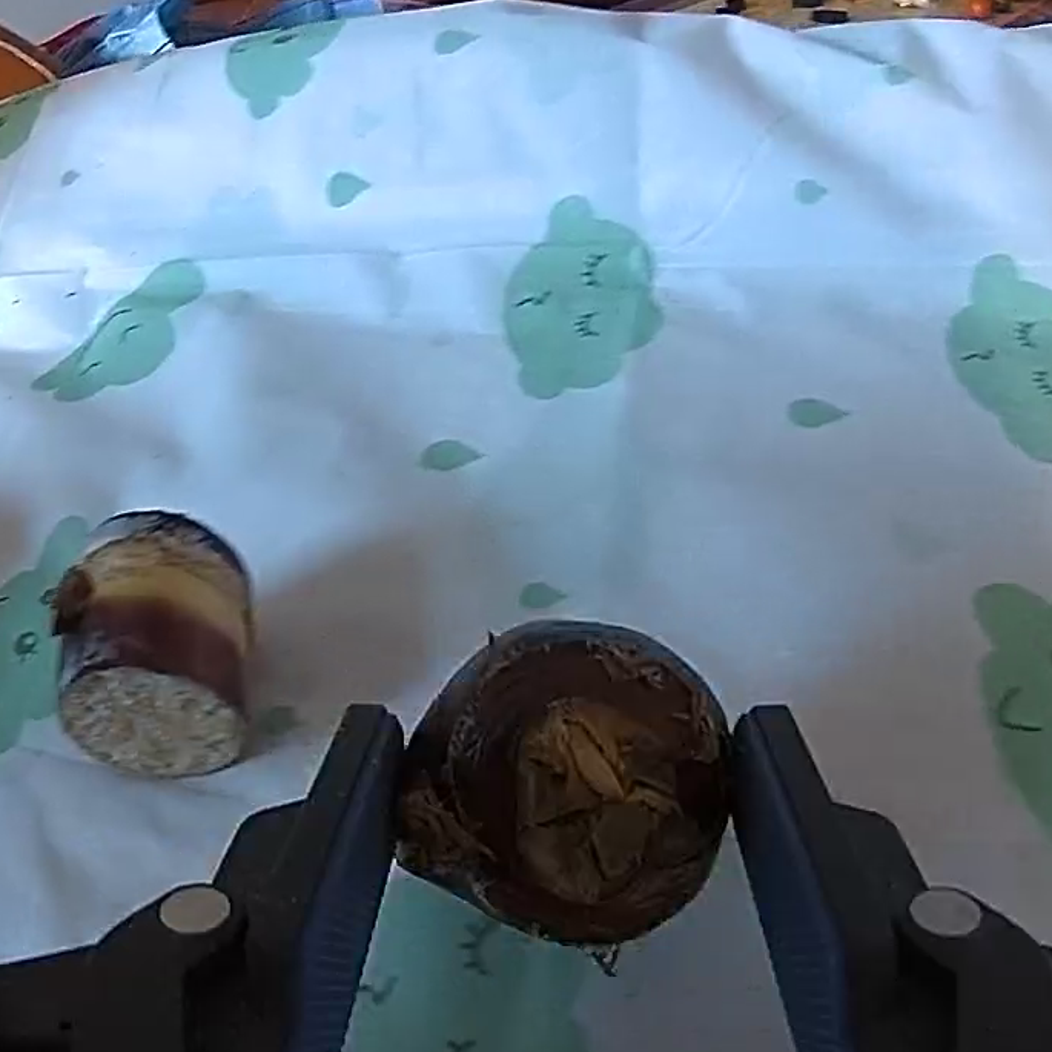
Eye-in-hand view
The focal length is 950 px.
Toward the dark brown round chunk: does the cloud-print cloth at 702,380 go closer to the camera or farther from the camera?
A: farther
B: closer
B: closer
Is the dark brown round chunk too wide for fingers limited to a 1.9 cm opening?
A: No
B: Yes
B: Yes
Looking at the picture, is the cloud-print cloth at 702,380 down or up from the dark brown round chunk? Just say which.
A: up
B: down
A: up
